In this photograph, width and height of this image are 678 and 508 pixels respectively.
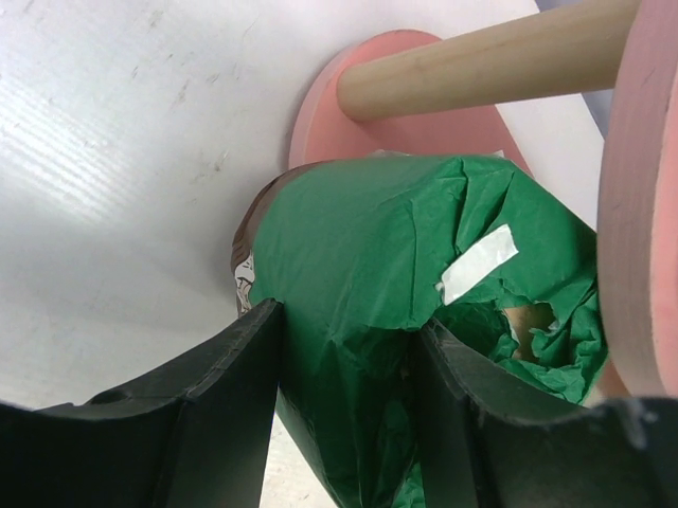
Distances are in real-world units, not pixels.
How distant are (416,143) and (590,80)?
14.5 cm

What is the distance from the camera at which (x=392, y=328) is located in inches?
4.39

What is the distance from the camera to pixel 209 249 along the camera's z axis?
25.0cm

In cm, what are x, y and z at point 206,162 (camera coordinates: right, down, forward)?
(-6.9, -4.8, 24.3)

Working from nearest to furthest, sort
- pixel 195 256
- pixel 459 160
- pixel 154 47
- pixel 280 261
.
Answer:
pixel 459 160 → pixel 280 261 → pixel 154 47 → pixel 195 256

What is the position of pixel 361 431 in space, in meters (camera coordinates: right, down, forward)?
(0.006, 0.043, 0.110)

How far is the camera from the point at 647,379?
0.15 m

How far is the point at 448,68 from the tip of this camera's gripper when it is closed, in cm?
11.4

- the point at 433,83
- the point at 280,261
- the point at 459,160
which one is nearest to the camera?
the point at 459,160

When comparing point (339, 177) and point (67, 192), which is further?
point (67, 192)

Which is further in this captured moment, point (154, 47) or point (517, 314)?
point (154, 47)

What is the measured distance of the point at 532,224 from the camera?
5.12 inches

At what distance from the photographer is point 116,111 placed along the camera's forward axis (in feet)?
0.70

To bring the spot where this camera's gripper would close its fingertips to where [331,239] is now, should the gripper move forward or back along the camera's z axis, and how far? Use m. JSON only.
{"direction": "back", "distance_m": 0.021}

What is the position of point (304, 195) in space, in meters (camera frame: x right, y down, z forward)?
(-0.011, -0.020, 0.157)

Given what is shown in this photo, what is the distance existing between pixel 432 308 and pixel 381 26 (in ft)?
0.78

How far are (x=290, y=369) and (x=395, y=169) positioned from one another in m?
0.06

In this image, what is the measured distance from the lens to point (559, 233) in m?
0.14

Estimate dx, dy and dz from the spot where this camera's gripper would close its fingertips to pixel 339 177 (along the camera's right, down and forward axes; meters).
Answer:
(-0.001, -0.044, 0.001)

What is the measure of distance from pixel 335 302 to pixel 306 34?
0.674ft

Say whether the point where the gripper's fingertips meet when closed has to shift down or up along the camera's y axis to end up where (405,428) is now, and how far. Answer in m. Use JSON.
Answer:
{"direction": "down", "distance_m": 0.026}

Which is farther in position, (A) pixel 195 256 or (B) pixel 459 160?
(A) pixel 195 256

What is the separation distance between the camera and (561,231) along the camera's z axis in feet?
0.45

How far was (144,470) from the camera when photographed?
57mm

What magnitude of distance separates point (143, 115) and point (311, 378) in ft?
0.55

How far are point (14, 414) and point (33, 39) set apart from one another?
0.684 feet

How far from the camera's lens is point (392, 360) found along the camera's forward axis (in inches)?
4.44
